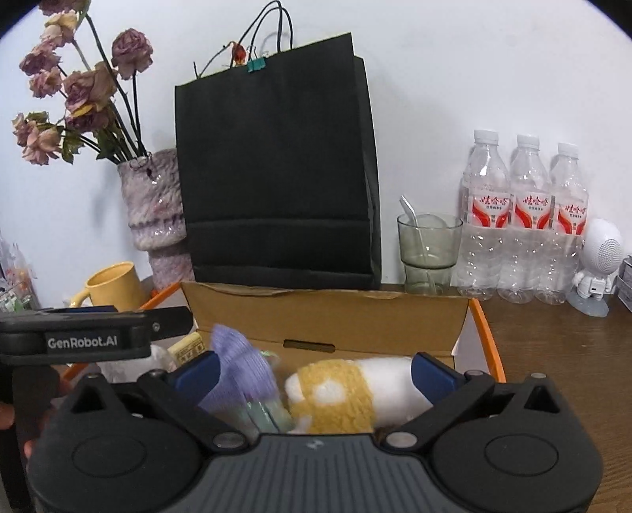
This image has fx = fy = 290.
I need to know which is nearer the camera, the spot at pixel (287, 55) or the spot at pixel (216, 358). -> the spot at pixel (216, 358)
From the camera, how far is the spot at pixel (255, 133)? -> 0.299 m
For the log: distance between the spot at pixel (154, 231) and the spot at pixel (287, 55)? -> 0.308 m
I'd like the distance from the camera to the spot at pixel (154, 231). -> 0.393 m
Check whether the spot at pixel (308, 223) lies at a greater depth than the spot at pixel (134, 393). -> yep
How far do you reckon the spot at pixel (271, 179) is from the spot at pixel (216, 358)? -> 0.245 m
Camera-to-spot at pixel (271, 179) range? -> 0.315 m
